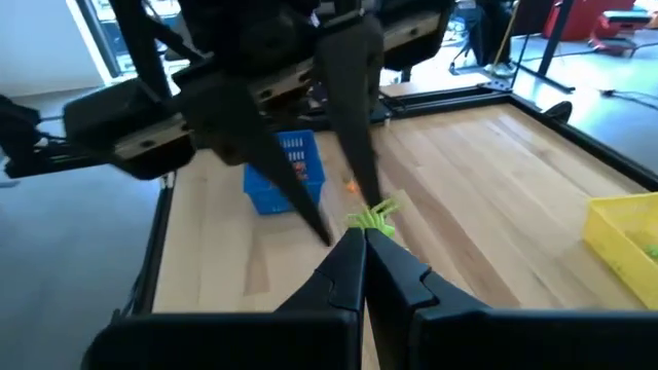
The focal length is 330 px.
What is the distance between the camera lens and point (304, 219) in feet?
0.436

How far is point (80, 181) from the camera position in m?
1.969

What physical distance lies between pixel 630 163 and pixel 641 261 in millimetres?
275

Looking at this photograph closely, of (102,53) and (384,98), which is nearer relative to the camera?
(384,98)

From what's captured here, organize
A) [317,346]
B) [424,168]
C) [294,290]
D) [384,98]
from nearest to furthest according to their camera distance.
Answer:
[317,346]
[294,290]
[424,168]
[384,98]

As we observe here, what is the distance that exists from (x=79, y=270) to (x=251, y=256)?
4.783 ft

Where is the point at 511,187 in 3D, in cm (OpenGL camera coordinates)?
(28.0, -0.4, -53.0)

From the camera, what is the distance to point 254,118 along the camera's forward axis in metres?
0.139

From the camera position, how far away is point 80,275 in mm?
1419

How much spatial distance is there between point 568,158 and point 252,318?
70.0 centimetres

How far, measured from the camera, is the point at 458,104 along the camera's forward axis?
2.457 ft

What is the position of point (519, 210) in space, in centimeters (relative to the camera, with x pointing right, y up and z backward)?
(27.1, -3.7, -48.9)

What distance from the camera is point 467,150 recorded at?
2.033ft

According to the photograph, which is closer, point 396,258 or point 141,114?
point 396,258

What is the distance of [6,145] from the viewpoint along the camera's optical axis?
1.803 feet

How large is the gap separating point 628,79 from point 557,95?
819 mm

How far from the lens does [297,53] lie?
0.504 feet
